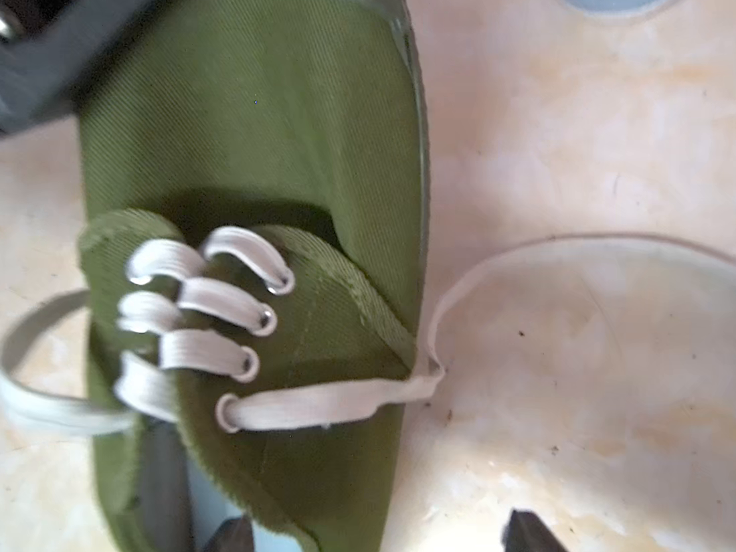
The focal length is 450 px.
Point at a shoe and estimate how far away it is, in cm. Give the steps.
Pixel: (255, 136)
Opposite edges: (82, 266), (417, 323)
Apparent span = √((417 − 82)² + (323 − 266)²) = 340 px
Actual span ≈ 10.4 cm
Distance from the camera = focal length × actual span ÷ apparent span = 450 × 10.4 ÷ 340 = 13.8 cm
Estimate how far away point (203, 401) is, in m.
0.128
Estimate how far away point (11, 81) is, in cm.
11.4
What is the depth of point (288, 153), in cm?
13.8
